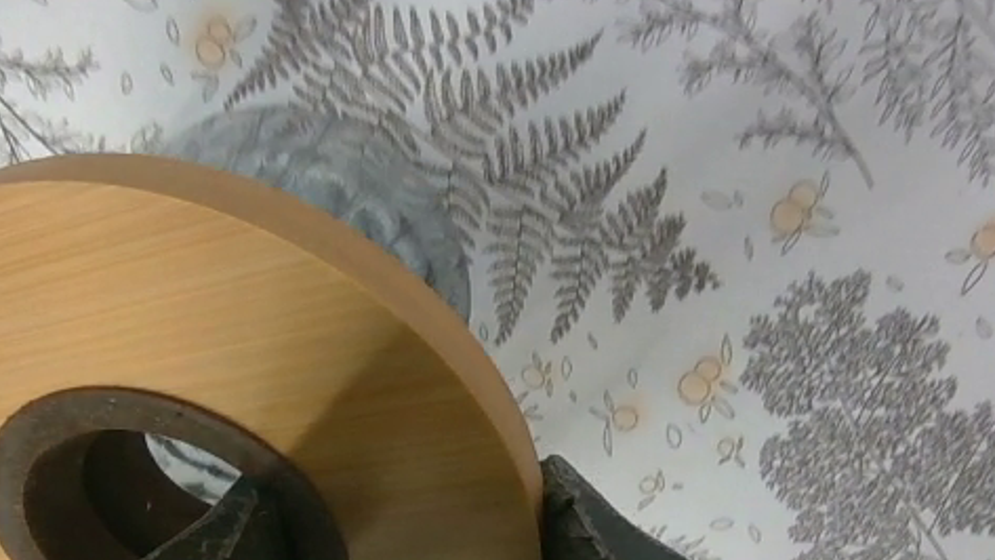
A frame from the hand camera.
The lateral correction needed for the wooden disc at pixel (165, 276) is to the left.
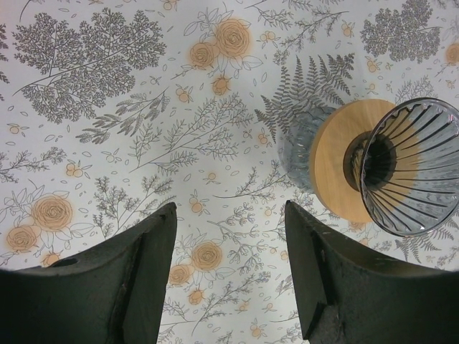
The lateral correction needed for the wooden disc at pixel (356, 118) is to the right.
